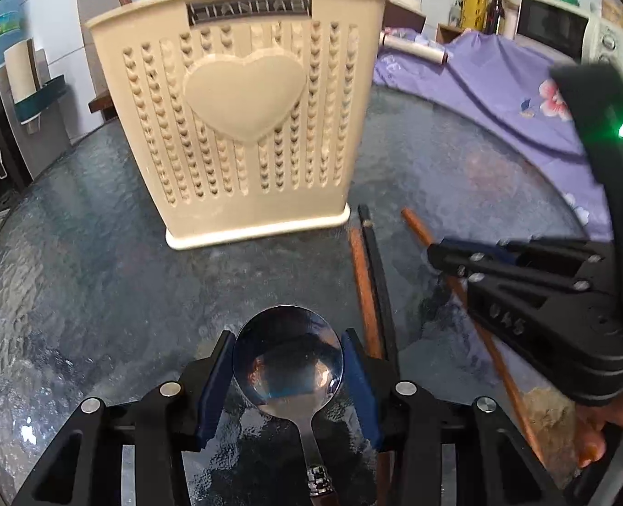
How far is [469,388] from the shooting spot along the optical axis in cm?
12.6

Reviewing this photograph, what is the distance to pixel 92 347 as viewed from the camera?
0.126 metres

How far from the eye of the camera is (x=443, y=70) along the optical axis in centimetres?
58.3

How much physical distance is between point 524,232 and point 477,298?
196mm

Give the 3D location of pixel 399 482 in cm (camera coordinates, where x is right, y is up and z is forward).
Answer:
(2.0, -4.9, 4.4)

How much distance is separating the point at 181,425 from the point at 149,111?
5.14 inches

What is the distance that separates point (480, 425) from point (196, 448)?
0.077 meters

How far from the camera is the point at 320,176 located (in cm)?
16.6

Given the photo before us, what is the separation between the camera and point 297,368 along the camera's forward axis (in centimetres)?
10.4

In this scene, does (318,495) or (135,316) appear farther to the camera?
(135,316)

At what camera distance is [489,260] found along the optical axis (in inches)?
5.06

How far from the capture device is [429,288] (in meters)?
0.171

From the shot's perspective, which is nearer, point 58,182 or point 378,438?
point 378,438

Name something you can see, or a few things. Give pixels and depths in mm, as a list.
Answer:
- steel spoon (290,367): 104 mm

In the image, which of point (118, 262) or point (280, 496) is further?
point (118, 262)

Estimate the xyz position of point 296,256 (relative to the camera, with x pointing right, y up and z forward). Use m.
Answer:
(-0.009, -0.003, 0.182)

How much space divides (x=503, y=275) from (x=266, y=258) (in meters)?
0.137

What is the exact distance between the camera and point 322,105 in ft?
0.425
